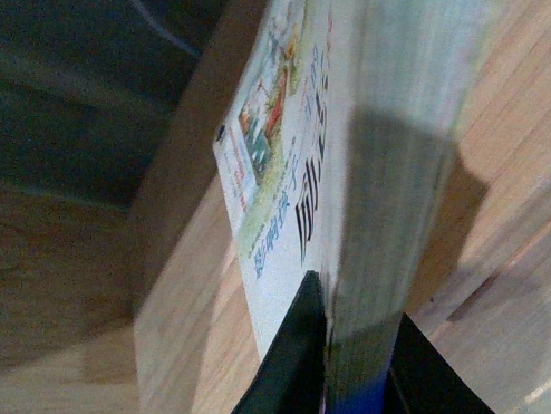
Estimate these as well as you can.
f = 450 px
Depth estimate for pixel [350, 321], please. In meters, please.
0.072 meters.
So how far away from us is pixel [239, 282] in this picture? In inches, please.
9.5 inches.
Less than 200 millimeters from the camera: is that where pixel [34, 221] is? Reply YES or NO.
NO.
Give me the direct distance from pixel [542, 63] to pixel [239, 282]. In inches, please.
6.8 inches.
